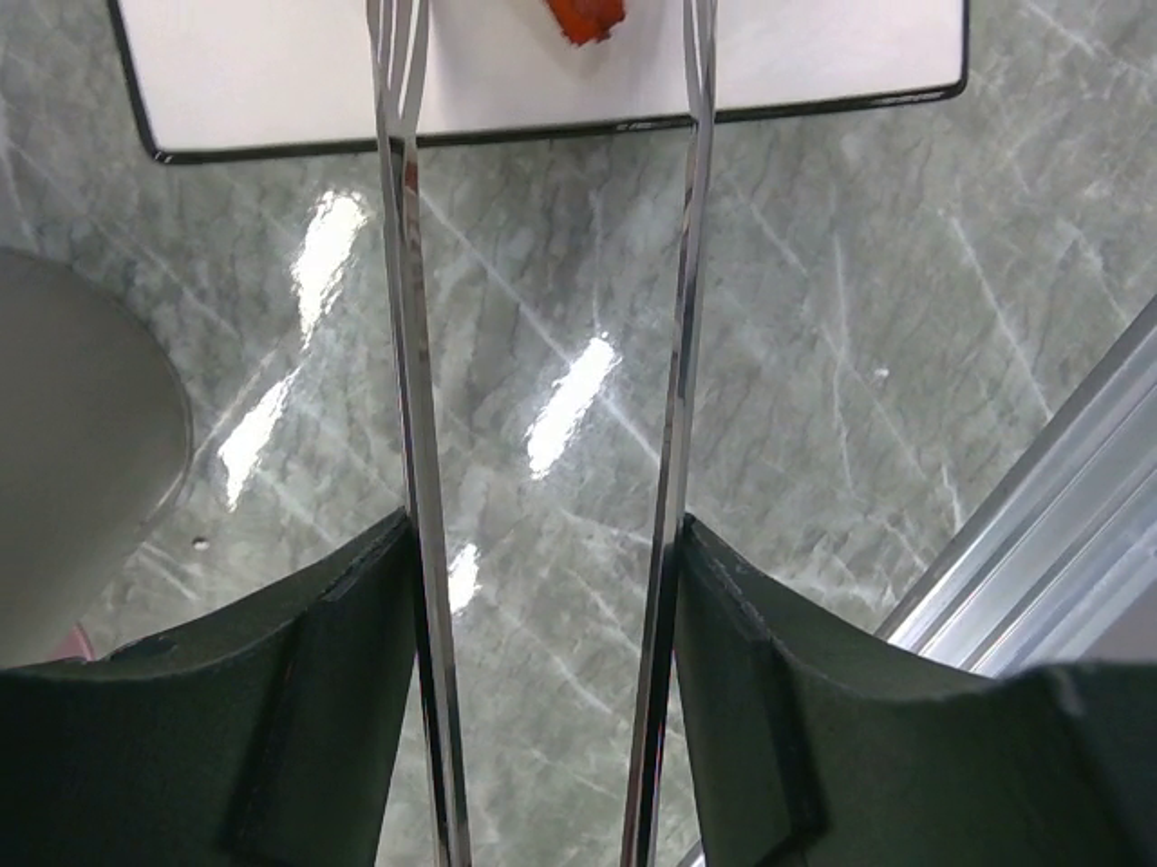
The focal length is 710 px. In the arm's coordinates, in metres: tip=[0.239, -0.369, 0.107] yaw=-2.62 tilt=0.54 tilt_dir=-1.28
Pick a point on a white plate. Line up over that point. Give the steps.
White plate: at (263, 76)
Going straight down, the gripper lands at: (523, 392)
Offset right in the image: about -0.065 m
Offset up in the image: about 0.092 m
Image right, in the arm's axes = (cos(yaw), sin(yaw)) = (cos(-2.62), sin(-2.62)) = (-0.867, -0.498)
Image up, in the arm's axes = (-sin(yaw), cos(yaw)) = (0.498, -0.867)
Move = offset right * image right + offset up * image up = -0.065 * (-0.867, -0.498) + 0.092 * (0.498, -0.867) = (0.102, -0.047) m
Goal = tip + move = (0.239, -0.369) + (0.102, -0.047) = (0.341, -0.416) m
Distance to move = sqrt(0.102^2 + (-0.047)^2) = 0.112 m
Already lined up (within 0.02 m)? 0.112 >= 0.02, so no
